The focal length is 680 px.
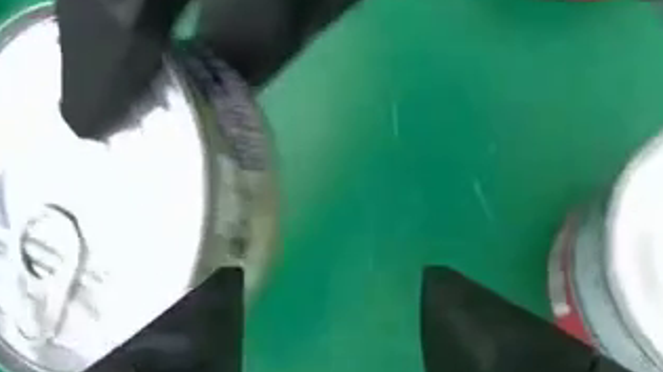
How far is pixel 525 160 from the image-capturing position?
26.2cm

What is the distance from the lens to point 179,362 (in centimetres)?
7.1

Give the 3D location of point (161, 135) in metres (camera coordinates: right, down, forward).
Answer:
(-0.035, -0.010, 0.137)

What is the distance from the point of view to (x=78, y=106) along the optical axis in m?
0.13

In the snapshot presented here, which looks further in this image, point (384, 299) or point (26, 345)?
point (384, 299)

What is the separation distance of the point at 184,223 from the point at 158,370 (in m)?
0.07

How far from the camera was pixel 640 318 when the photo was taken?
0.609ft

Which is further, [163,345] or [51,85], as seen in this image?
[51,85]

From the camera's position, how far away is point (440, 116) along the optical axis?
0.881 feet

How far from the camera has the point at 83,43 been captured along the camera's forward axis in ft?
0.42

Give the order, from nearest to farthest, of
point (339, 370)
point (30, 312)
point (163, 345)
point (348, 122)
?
point (163, 345) < point (30, 312) < point (339, 370) < point (348, 122)

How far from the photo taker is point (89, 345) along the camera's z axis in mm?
137

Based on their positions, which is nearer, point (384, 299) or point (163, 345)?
point (163, 345)

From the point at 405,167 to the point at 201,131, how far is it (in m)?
0.14

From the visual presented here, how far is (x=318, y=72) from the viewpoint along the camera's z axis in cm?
27.6

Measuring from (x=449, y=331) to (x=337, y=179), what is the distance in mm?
175

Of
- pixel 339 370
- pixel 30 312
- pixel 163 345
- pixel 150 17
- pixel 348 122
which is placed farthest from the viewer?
pixel 348 122

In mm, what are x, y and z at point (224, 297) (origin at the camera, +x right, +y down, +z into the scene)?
(-15, 15, 92)

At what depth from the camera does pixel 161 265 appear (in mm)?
135

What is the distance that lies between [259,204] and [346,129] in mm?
126

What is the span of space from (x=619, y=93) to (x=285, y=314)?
15.1 centimetres

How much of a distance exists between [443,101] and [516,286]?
7.5 cm

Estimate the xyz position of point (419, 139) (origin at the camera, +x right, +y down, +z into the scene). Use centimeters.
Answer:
(3.3, -1.8, 26.6)
